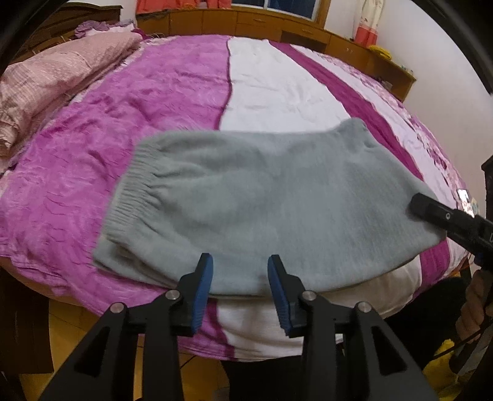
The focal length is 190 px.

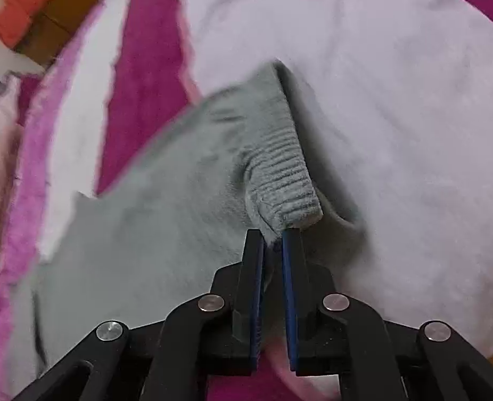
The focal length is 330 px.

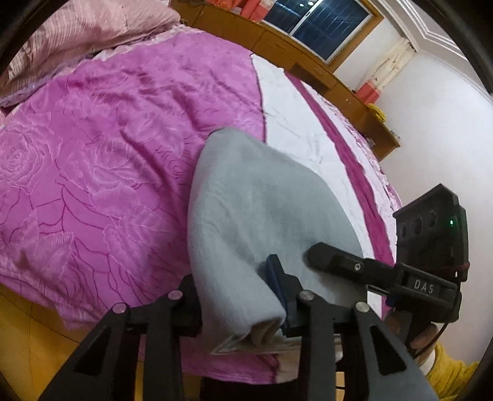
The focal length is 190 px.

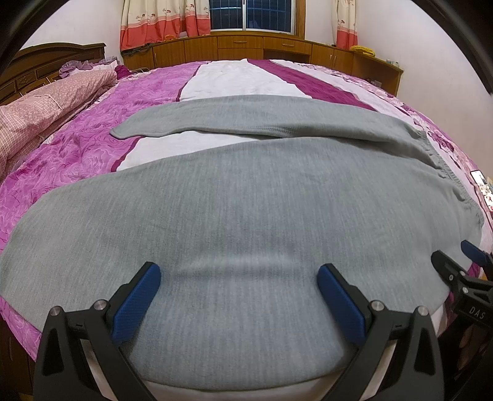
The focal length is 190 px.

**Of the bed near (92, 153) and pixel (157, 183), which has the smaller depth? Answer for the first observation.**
pixel (157, 183)

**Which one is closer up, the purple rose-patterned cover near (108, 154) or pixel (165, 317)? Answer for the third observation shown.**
pixel (165, 317)

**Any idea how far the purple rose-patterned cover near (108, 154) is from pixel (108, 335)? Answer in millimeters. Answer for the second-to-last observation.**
roughly 164 mm

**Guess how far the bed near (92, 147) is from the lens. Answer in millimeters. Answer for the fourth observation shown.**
roughly 198 mm

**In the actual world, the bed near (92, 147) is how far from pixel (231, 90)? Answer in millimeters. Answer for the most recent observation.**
roughly 308 mm

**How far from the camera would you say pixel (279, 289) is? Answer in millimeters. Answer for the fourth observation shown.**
roughly 91 mm

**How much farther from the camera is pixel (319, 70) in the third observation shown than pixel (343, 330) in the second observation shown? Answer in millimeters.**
1640 mm

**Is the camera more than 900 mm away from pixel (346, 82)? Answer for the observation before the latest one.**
yes

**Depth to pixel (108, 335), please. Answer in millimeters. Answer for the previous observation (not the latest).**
roughly 47 mm

